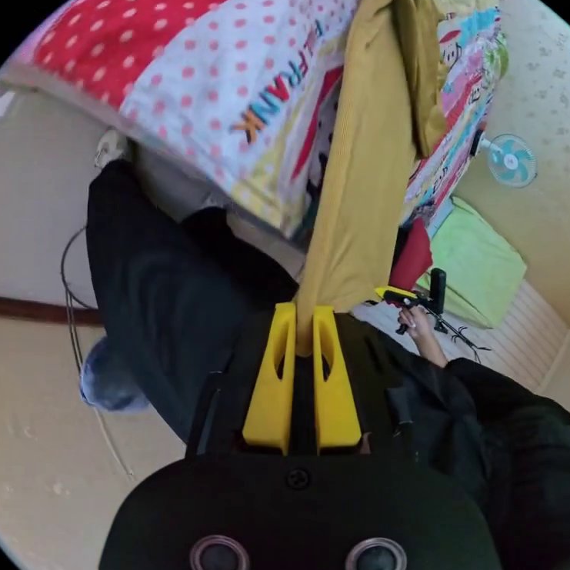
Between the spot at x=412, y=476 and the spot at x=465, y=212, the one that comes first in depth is the spot at x=412, y=476.
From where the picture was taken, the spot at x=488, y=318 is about 62.9 in away.
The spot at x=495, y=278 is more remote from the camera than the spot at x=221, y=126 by 55.5 in.
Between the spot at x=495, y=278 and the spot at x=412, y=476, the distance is 103.0 in.
